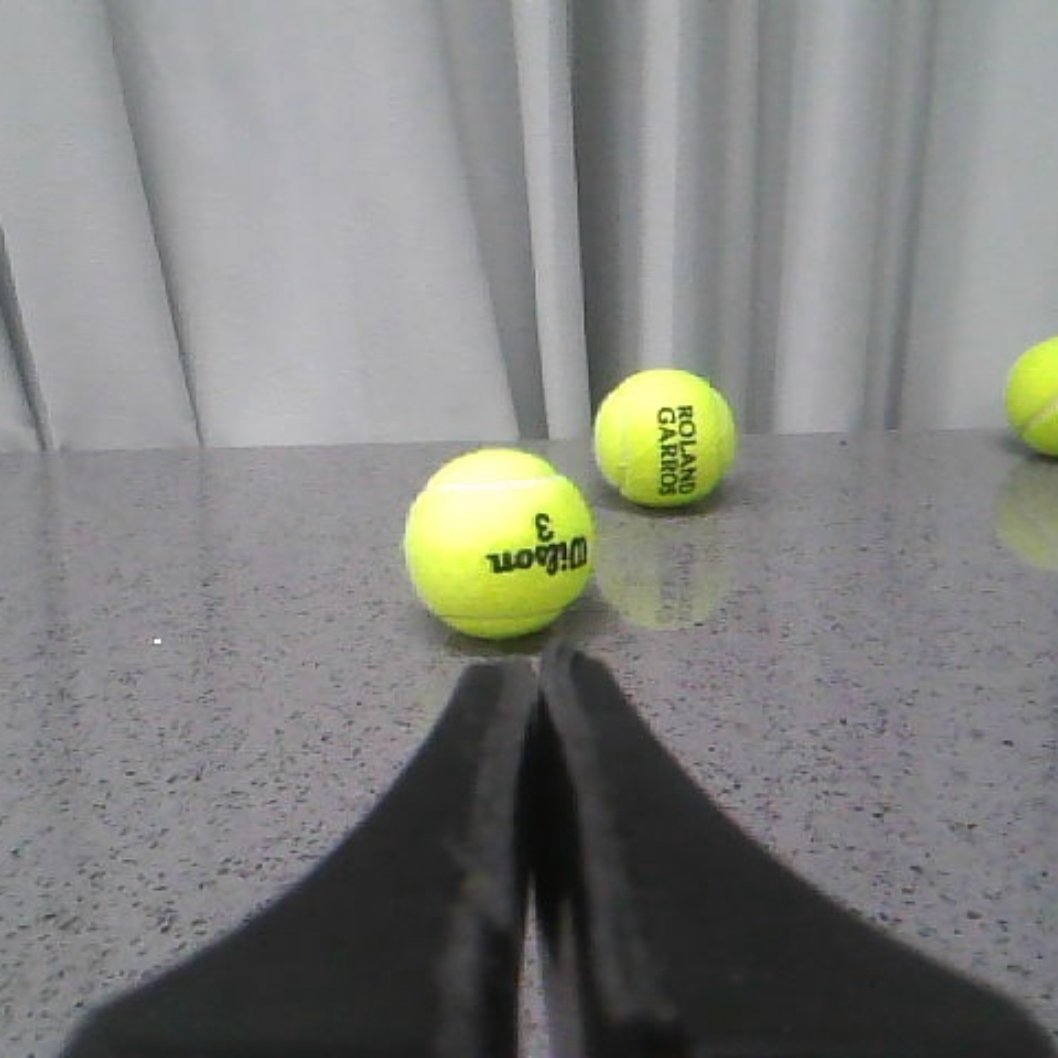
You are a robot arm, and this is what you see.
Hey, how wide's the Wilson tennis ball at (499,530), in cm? Approx. 6.6 centimeters.
